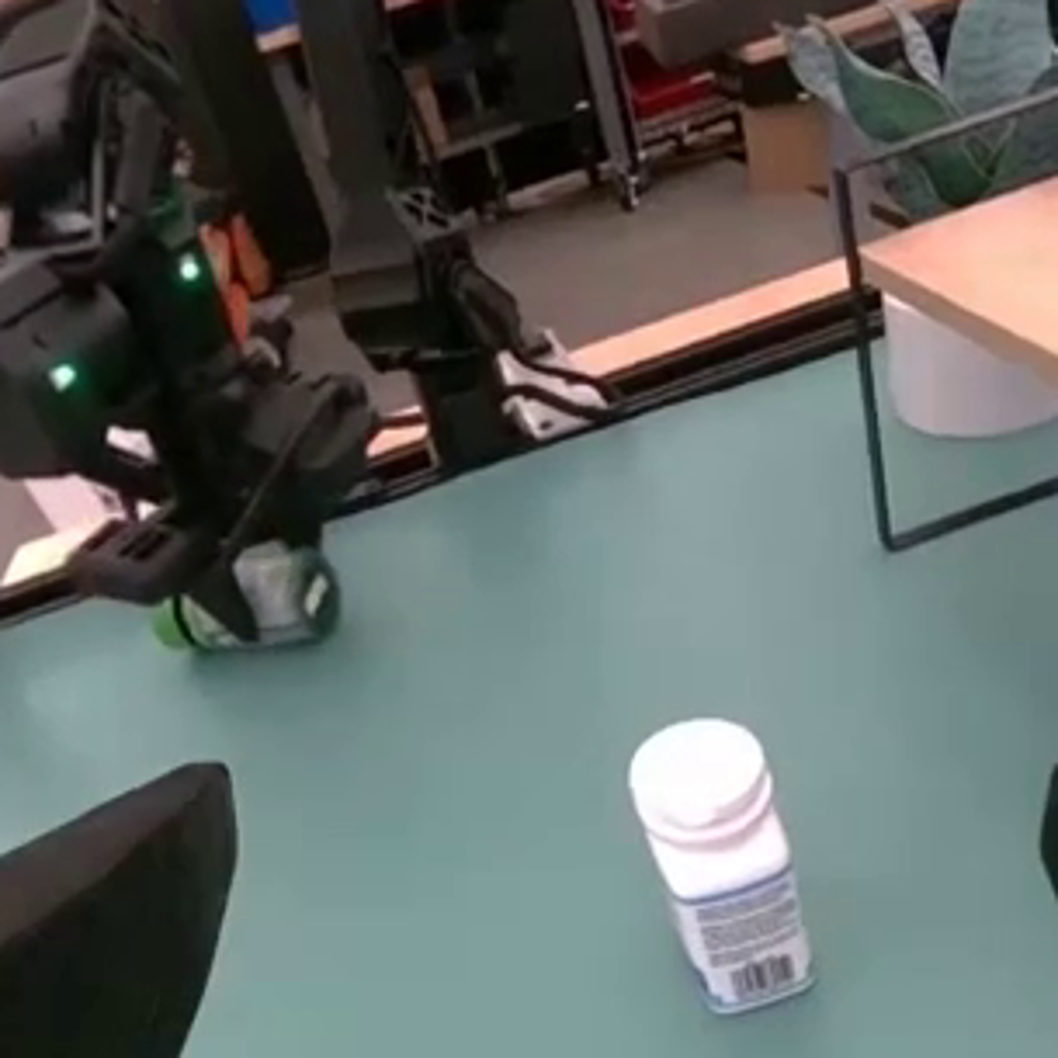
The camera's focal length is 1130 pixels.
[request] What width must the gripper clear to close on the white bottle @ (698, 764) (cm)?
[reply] 3.5 centimeters
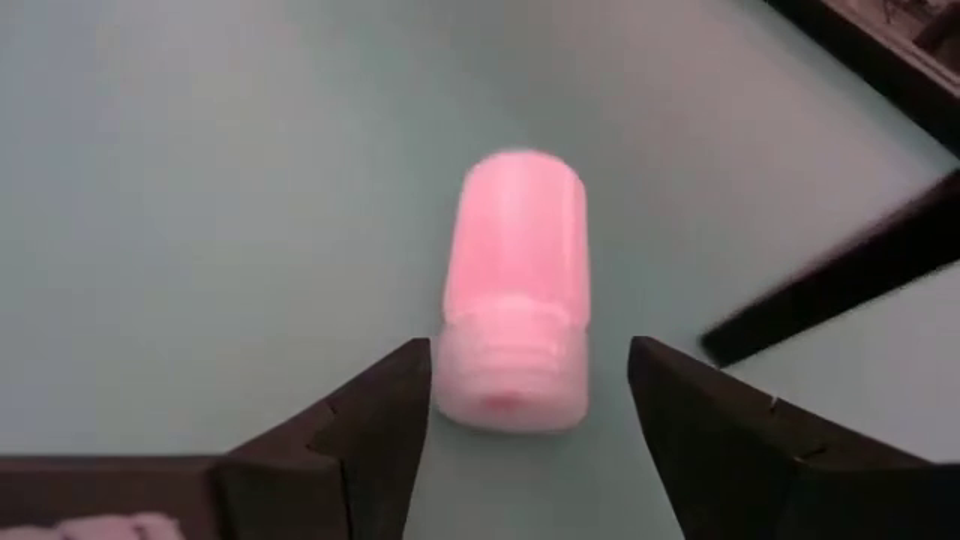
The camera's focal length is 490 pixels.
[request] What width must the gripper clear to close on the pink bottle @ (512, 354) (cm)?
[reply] 3.4 centimeters
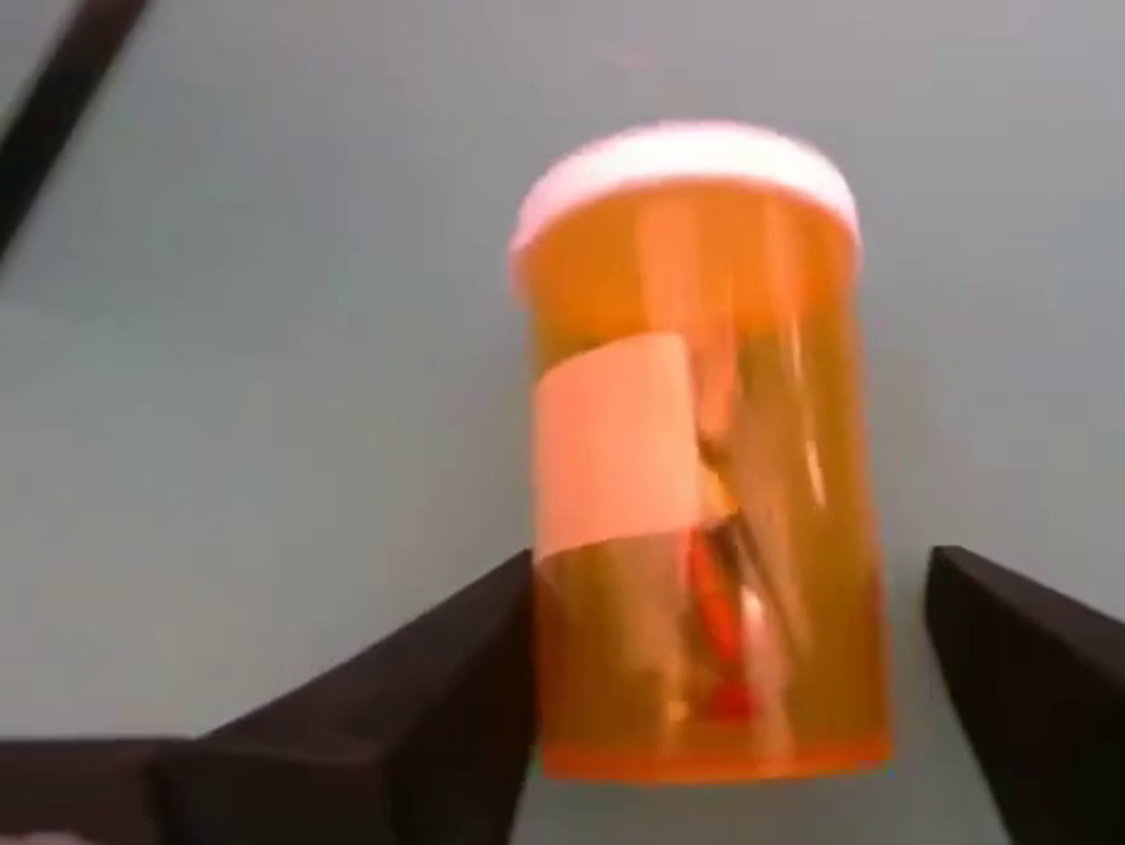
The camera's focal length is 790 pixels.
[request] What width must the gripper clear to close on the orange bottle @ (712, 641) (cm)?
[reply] 3.8 centimeters
